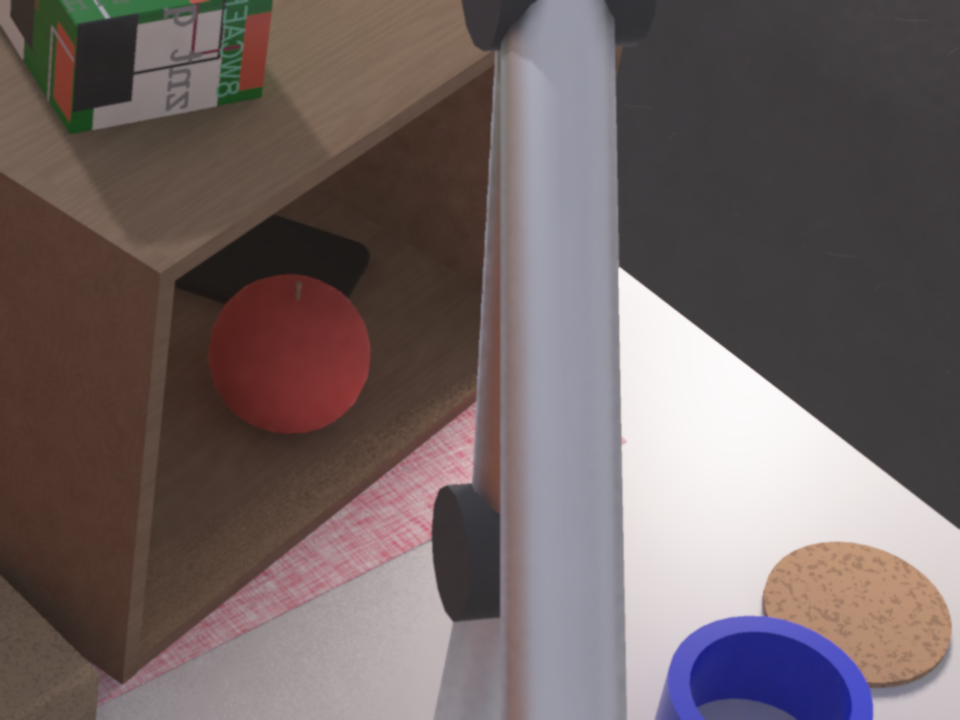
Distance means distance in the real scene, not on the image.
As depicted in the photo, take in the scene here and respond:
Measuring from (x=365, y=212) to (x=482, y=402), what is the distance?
18.37 inches

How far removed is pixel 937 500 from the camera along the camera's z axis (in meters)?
1.86

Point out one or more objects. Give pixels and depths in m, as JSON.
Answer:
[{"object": "coaster", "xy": [863, 608], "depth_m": 1.436}]

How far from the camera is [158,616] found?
1356 mm

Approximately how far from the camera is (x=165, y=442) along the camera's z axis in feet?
4.73

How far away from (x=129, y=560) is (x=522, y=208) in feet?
1.11

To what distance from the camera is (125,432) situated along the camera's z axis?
1236 mm

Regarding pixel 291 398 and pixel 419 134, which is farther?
pixel 419 134

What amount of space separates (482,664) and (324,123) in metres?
0.25

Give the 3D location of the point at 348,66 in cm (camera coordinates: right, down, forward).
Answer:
(-5.9, -13.1, 129.2)

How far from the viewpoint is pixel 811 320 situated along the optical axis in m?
1.88

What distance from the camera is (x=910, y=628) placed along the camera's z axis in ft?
4.69

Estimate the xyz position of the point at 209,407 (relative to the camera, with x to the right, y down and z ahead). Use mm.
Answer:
(-137, 24, 1466)

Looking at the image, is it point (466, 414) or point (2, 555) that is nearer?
point (2, 555)

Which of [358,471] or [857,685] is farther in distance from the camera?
[358,471]

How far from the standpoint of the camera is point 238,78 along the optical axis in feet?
4.10

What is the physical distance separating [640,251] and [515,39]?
36.45 inches

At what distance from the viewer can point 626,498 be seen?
147.6cm
